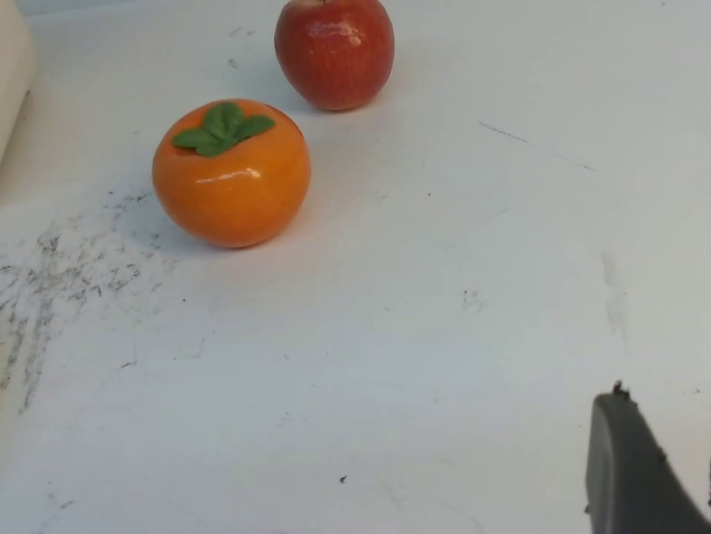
**Where along the depth axis is the point at 1,472, counting from the camera?**
0.293 m

**Where along the depth axis is the point at 608,287, counting from the camera?**
0.309 m

**Where along the depth axis is the point at 315,236, counting from the camera?**
0.379 m

**Where along the depth axis is the point at 655,389, counting from the camera?**
0.263 m

**Where along the depth axis is the point at 348,498, counting from the camera?**
0.253 m

